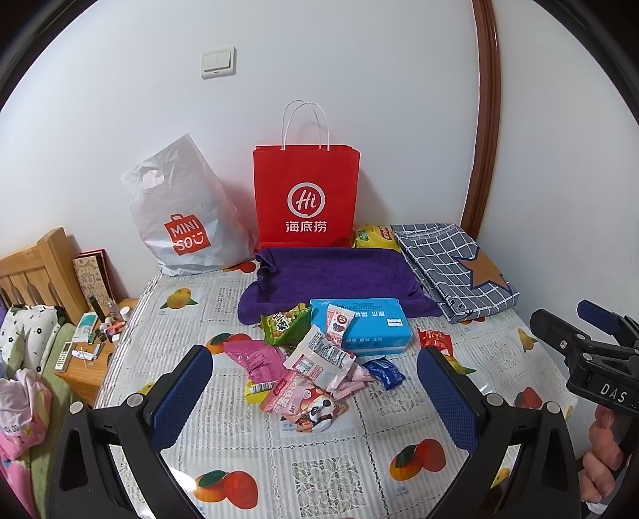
Operator: I want to know how far pixel <170, 266> is from the camera. No need to be exact.
Robot: Estimated at 52 cm.
Operator: I want to know how far the white packet at <320, 359> is from the camera. No need to be exact.
Robot: Estimated at 29 cm.
Operator: I want to know how far the red paper bag at <306, 198> is from the camera. No need to be exact.
Robot: Estimated at 53 cm.
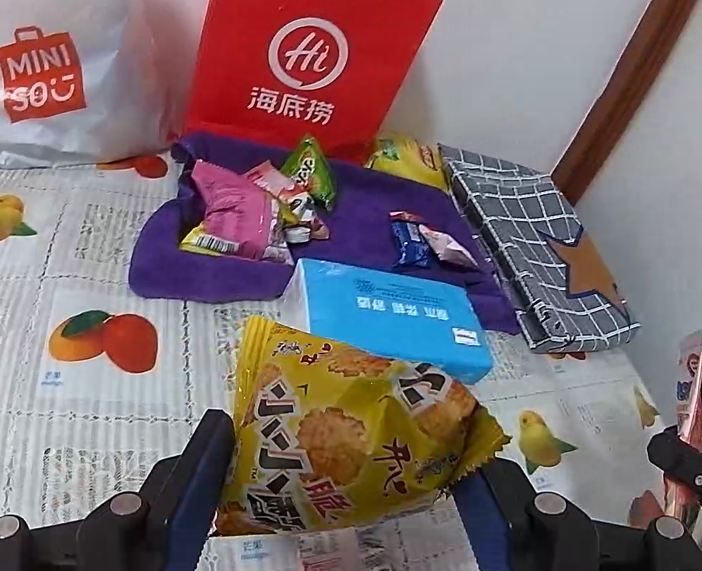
Operator: I want to know how far the small blue packet at <409, 249> is from the camera. No need to be exact.
Robot: Estimated at 45 cm.
Operator: I want to know how far the blue tissue pack at <394, 313> is from the camera. No need to be exact.
Robot: Estimated at 32 cm.
Operator: I want to know how far the folded checked cloth at <535, 242> is from the camera. No need to be exact.
Robot: Estimated at 59 cm.
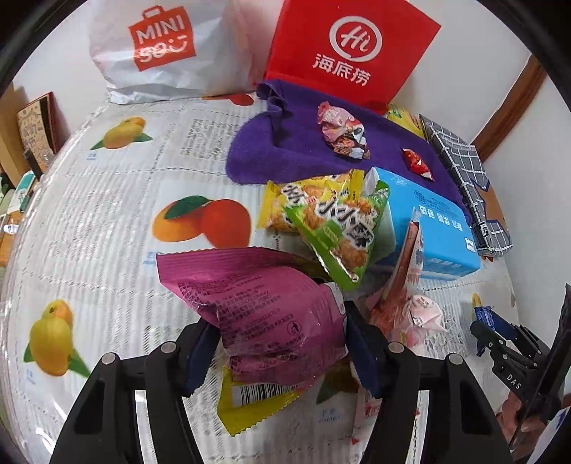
Operator: I want to know how far the purple snack bag at <257, 296> is from the camera. No need to be exact.
Robot: Estimated at 9 cm.
Operator: I want to know how far the blue tissue pack at <428, 221> is from the camera. No need to be exact.
Robot: Estimated at 16 cm.
Operator: I want to know how far the yellow packet at <249, 399> is from the camera. No need to be exact.
Robot: Estimated at 9 cm.
